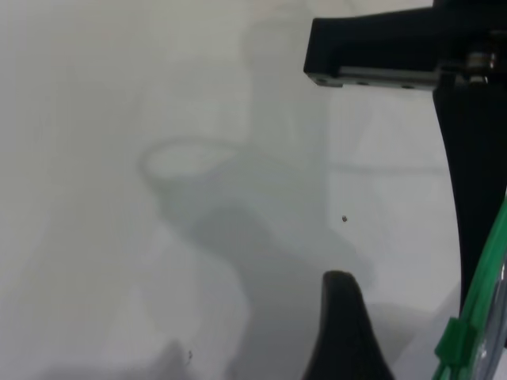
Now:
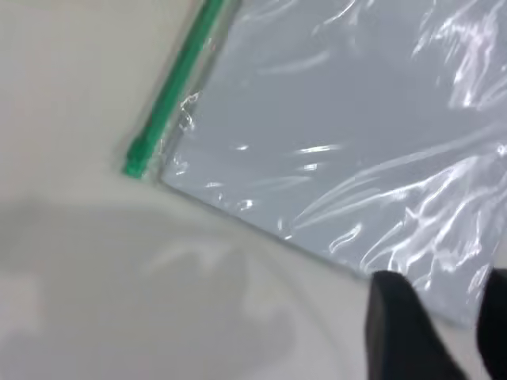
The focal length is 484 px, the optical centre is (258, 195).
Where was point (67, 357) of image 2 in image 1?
out of view
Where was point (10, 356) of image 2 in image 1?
out of view
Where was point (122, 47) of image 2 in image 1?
[17, 354]
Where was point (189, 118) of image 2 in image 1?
out of view
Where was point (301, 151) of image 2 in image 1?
out of view
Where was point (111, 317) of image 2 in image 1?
out of view
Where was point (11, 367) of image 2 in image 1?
out of view
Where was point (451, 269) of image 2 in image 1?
out of view
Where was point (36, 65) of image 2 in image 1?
out of view
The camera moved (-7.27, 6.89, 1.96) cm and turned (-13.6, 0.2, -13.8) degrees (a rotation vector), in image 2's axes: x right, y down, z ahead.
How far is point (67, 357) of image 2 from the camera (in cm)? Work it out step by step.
Match in image 1: out of view, so can't triangulate
Depth ≈ 24.8 cm
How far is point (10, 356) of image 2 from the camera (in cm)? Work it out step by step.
Match in image 1: out of view, so can't triangulate
Depth ≈ 24.0 cm
